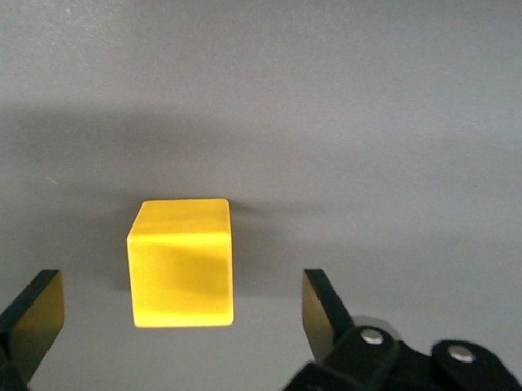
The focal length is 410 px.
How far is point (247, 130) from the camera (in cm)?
23.3
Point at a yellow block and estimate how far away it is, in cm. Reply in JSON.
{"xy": [181, 266], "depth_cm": 19.5}
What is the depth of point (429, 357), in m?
0.102
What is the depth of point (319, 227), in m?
0.244
